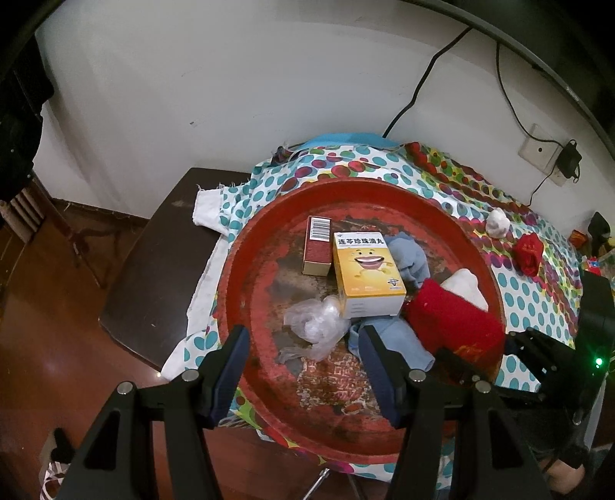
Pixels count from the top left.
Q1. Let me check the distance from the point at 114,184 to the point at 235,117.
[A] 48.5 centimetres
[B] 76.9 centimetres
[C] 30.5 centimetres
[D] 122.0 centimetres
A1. [B] 76.9 centimetres

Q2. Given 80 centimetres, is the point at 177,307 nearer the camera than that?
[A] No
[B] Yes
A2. [B] Yes

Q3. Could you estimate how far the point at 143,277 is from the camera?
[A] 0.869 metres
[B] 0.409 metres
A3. [B] 0.409 metres

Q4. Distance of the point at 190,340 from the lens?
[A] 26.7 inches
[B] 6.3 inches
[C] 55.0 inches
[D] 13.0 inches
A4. [D] 13.0 inches

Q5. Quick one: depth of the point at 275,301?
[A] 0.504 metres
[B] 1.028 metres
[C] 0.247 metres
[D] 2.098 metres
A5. [C] 0.247 metres

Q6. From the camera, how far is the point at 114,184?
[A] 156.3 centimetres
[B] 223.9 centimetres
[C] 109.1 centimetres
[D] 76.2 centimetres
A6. [D] 76.2 centimetres

